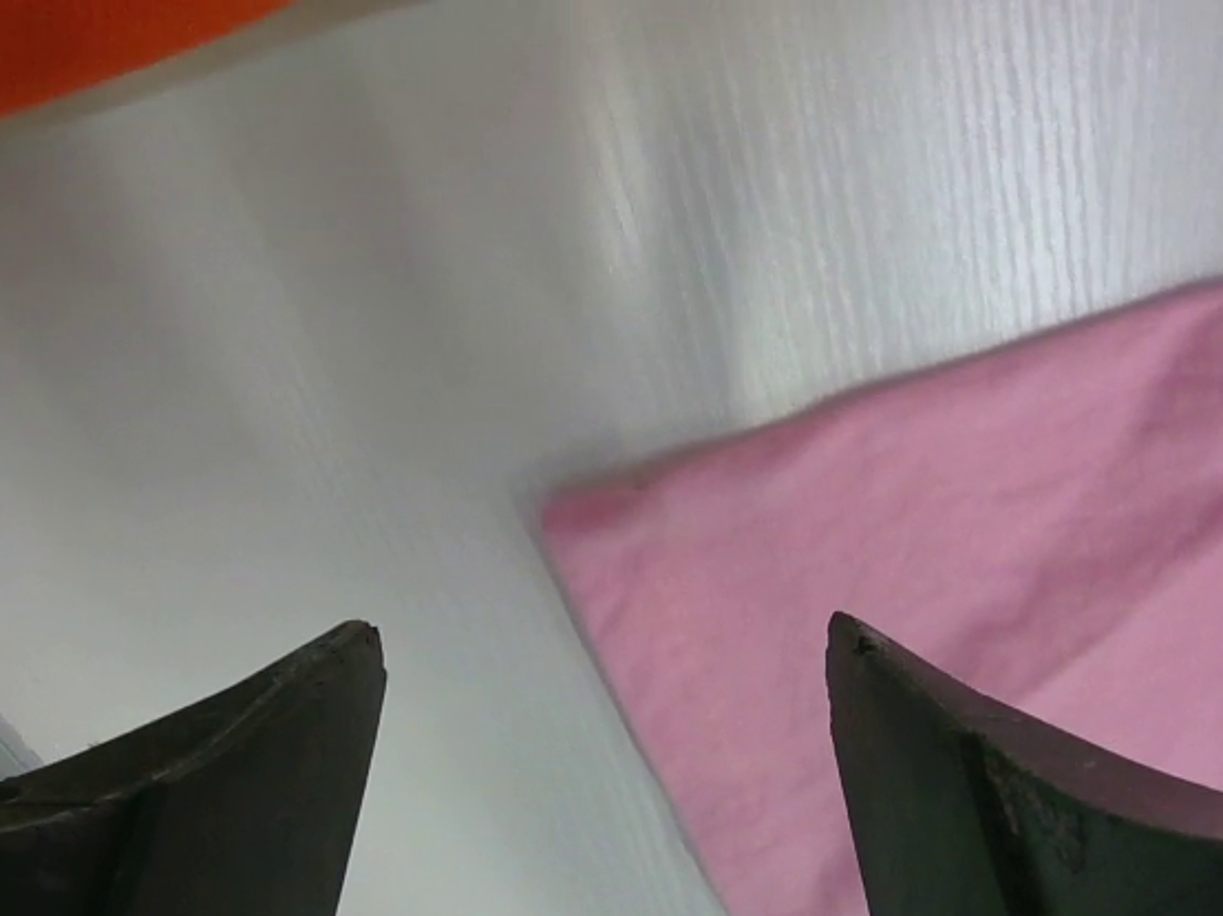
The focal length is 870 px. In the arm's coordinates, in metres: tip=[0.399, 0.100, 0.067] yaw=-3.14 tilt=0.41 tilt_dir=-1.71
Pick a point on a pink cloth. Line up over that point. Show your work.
Pink cloth: at (1056, 513)
Spot straight below the gripper: (588, 526)
Error right in the picture: about 0.108 m
Error up in the picture: about -0.001 m
Picture right, in the arm's axes = (cos(yaw), sin(yaw)) = (cos(-3.14), sin(-3.14)) = (-1.000, -0.002)
Picture up, in the arm's axes = (-sin(yaw), cos(yaw)) = (0.002, -1.000)
Move = error right * picture right + error up * picture up = 0.108 * (-1.000, -0.002) + (-0.001) * (0.002, -1.000) = (-0.108, 0.001) m
Target = tip + move = (0.399, 0.100) + (-0.108, 0.001) = (0.291, 0.101) m
Distance to move = sqrt((-0.108)^2 + 0.001^2) = 0.108 m
Lined up already (within 0.02 m)? 0.108 >= 0.02, so no
